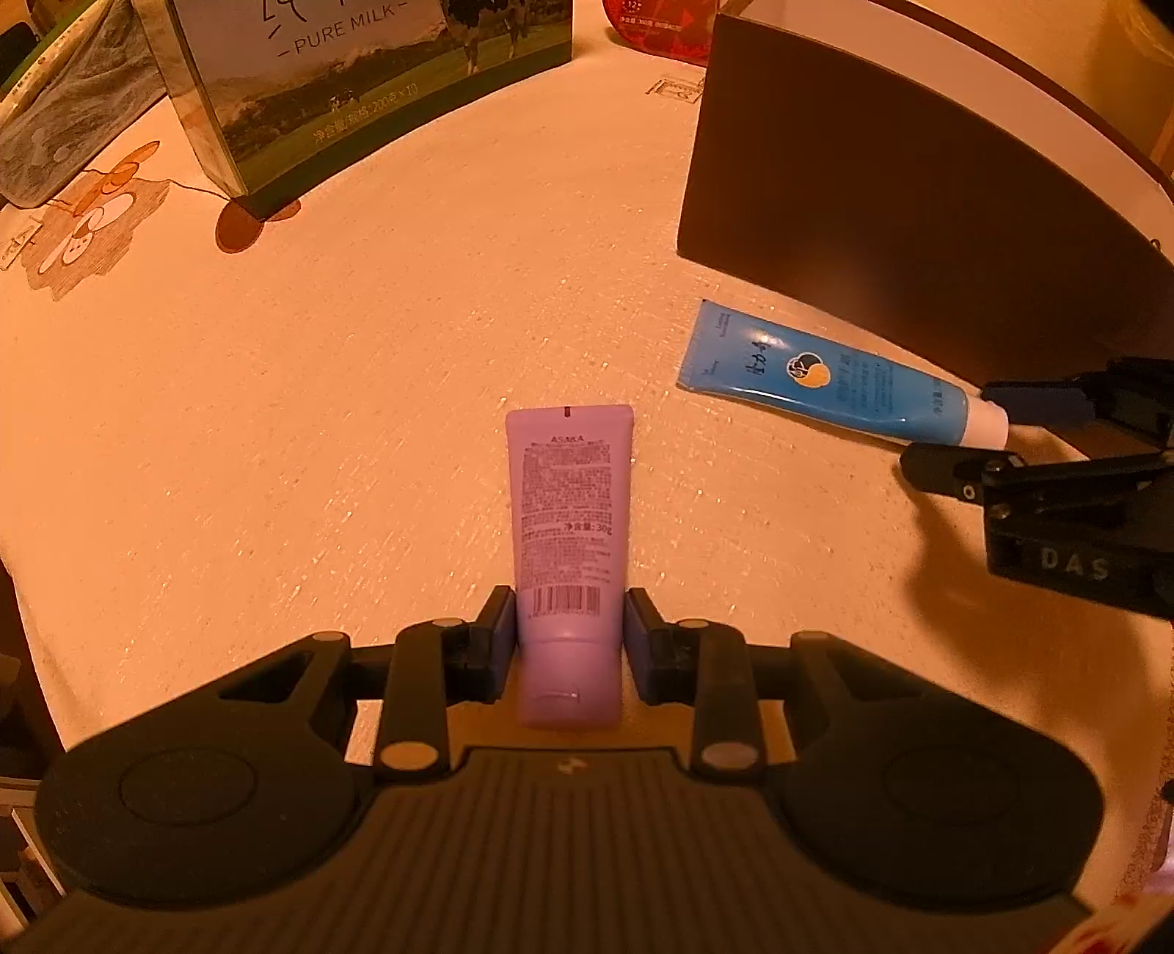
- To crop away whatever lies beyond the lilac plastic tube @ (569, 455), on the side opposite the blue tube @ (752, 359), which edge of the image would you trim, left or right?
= left
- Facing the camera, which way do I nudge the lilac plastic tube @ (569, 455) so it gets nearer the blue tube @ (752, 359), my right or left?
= left
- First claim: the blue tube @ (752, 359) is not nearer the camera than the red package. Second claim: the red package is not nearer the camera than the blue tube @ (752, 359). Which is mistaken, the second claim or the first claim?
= the first claim
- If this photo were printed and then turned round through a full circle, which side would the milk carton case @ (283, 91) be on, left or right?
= left
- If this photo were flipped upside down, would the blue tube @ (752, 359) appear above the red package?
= yes
